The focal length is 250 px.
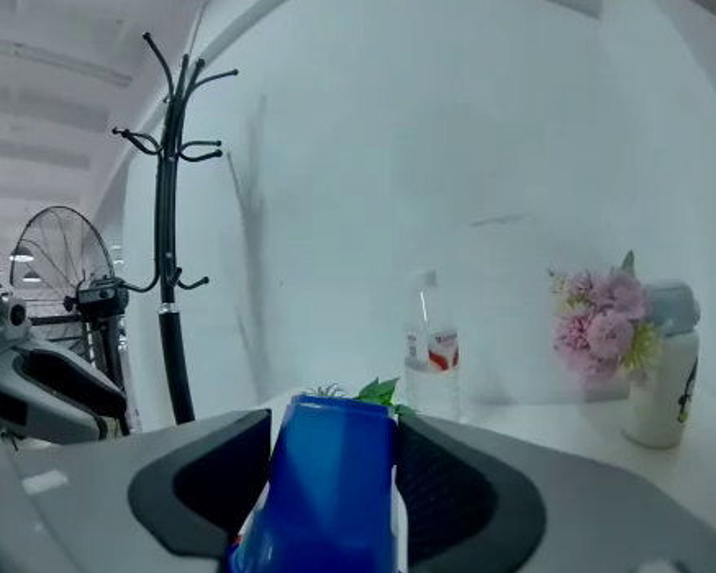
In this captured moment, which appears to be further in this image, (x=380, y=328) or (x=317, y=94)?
(x=317, y=94)

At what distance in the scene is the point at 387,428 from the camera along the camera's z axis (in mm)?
88

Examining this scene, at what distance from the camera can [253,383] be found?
25.11 inches

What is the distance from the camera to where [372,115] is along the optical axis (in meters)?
0.47

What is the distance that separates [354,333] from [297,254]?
0.743ft

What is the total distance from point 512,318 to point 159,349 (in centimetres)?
139.5

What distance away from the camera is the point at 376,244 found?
0.47 meters

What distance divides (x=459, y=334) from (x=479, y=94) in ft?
1.45

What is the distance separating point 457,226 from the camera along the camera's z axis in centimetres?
40.5

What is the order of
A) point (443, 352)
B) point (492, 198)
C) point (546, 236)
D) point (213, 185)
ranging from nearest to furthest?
1. point (443, 352)
2. point (546, 236)
3. point (492, 198)
4. point (213, 185)

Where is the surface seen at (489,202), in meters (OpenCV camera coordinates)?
(0.218, -0.139, 0.379)

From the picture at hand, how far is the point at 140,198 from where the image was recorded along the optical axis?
3.820 feet

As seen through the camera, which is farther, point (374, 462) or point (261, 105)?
point (261, 105)

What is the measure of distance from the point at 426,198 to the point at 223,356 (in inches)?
28.31

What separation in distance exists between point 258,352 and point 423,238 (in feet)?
1.66

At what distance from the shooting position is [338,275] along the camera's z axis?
51.2cm

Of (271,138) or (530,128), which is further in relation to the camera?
(271,138)

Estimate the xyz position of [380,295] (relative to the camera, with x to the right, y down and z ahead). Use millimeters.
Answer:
(44, 17, 468)

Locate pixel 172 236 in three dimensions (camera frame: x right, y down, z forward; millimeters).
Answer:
(-432, -121, 488)

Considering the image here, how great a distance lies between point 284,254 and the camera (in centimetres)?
58.0

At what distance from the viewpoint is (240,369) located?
2.178ft

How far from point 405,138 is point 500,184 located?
19.9cm

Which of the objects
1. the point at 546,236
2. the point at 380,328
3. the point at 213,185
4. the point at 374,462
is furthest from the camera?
the point at 213,185
